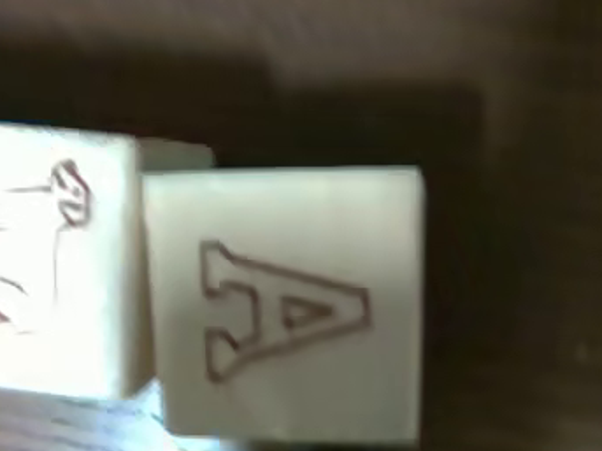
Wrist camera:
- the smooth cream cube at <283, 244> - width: 3.0 centimeters
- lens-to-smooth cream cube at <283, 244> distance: 6.3 centimeters
